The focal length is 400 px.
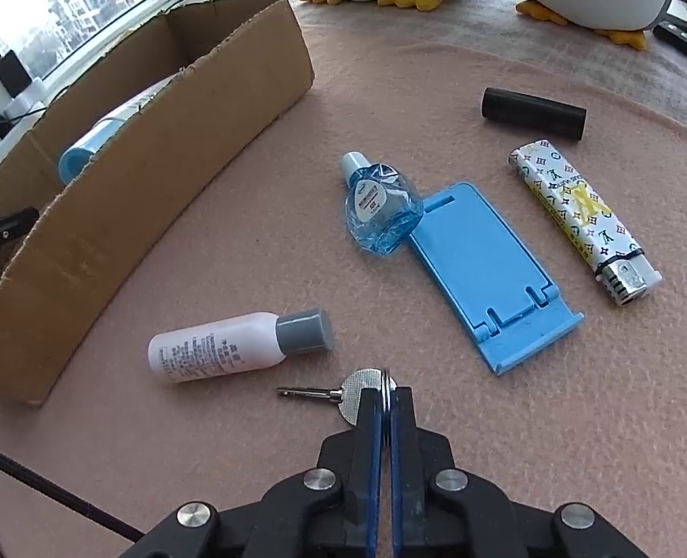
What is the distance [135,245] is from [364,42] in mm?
206

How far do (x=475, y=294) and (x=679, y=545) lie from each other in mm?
120

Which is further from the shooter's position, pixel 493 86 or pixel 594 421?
pixel 493 86

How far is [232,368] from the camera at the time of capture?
0.138m

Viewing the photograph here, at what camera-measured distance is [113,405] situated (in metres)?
0.157

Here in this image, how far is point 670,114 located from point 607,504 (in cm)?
21.3

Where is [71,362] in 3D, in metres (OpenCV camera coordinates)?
(-0.146, 0.042, 0.177)

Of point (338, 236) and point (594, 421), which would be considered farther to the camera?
point (338, 236)

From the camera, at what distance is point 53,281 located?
151 millimetres

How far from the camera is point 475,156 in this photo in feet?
0.572

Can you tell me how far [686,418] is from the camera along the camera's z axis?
0.095 meters

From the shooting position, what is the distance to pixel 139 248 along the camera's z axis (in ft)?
0.621

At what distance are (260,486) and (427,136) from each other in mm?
171

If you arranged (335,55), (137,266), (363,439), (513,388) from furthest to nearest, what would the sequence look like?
(335,55) → (137,266) → (513,388) → (363,439)

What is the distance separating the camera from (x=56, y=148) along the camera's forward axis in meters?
0.249

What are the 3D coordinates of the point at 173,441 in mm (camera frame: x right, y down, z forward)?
(-69, 63, 142)

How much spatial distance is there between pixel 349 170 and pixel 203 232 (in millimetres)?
79

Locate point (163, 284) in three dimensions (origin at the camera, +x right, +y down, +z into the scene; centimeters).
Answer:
(-8.8, 0.2, 18.3)

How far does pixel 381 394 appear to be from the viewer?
11.7 cm

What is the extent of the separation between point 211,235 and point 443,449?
0.148m

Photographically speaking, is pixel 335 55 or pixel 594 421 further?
pixel 335 55

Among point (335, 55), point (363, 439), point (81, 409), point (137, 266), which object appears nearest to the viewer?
point (363, 439)

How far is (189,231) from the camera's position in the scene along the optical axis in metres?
0.196
